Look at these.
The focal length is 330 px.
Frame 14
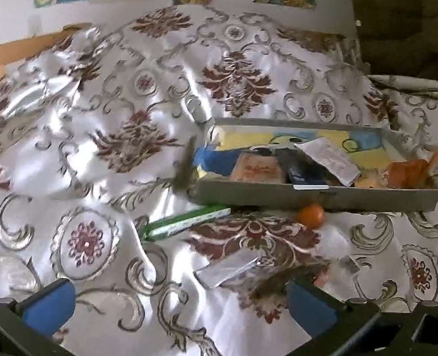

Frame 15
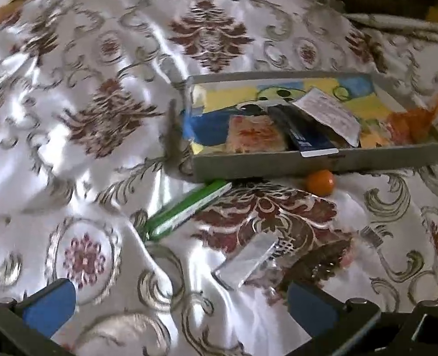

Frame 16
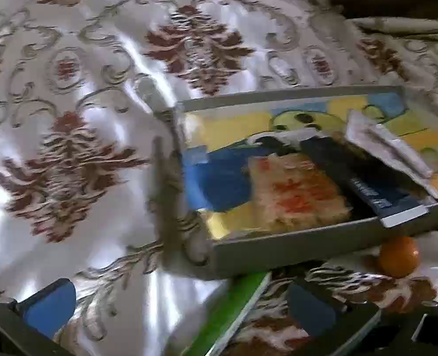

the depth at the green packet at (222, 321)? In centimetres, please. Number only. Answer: 18.2
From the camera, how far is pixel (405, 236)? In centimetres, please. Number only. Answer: 22.8
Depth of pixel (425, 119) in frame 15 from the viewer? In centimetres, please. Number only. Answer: 40.2
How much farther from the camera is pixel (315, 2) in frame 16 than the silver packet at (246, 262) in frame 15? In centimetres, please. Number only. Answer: 47.3
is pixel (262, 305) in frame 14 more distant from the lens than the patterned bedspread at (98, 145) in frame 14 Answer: nope
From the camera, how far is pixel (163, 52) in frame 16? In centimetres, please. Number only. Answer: 45.4
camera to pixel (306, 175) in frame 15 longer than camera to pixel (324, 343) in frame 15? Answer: yep
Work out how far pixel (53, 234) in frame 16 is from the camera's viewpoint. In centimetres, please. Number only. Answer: 23.6
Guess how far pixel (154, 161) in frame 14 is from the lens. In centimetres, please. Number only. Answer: 46.7
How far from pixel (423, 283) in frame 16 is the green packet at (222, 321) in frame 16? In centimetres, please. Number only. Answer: 14.2
